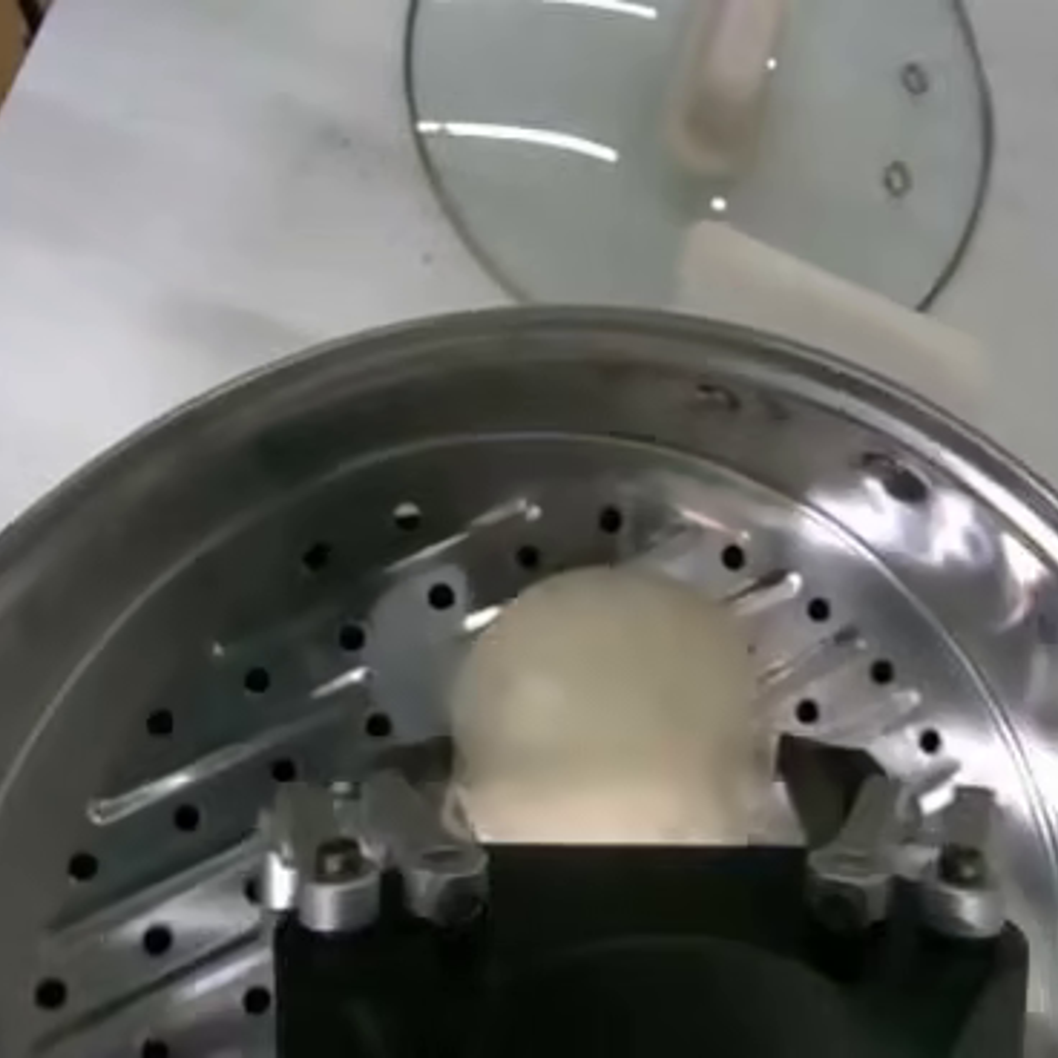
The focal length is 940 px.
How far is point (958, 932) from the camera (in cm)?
14.9
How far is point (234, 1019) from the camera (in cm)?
23.4
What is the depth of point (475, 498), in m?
0.243
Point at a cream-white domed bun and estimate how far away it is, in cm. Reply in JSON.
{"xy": [610, 751], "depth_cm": 20.1}
